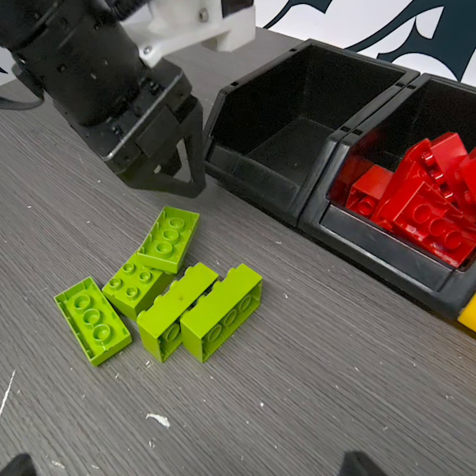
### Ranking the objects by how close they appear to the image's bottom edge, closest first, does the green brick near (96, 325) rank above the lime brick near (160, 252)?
Yes.

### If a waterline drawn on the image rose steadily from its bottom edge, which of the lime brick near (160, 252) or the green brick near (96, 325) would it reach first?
The green brick.

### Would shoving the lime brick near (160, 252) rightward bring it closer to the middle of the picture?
Yes.

